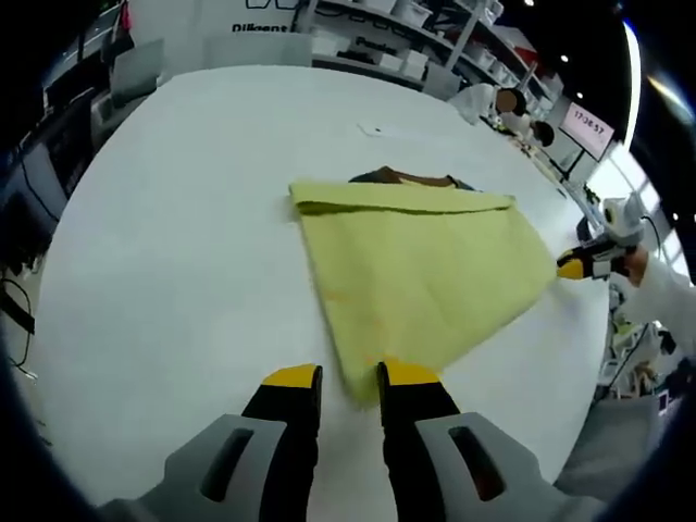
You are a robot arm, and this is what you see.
- Seen from the camera, which is farther off, the spot at (x=414, y=84) or the spot at (x=473, y=195)?
= spot at (x=414, y=84)
- How far does the camera sit from the spot at (x=184, y=159)? I need it in centimeters. Digits only.
= 19.0
- Give me the range from the camera to the spot at (x=346, y=101). I need it in centimeters. Digits only.
= 40.9
- Estimate the distance between the camera and the spot at (x=459, y=161). I need it in centimeters. Digits only.
= 38.5
- Which of the spot at (x=245, y=340) and the spot at (x=342, y=310) is the camera farther from?
= spot at (x=342, y=310)
- How far are the spot at (x=473, y=195) and the spot at (x=245, y=340) from each other? I need it in centimeters. Digits only.
= 32.2
- What's the spatial distance between the spot at (x=459, y=161) and the spot at (x=342, y=310)? I need it in centimeters. Digits only.
= 38.9
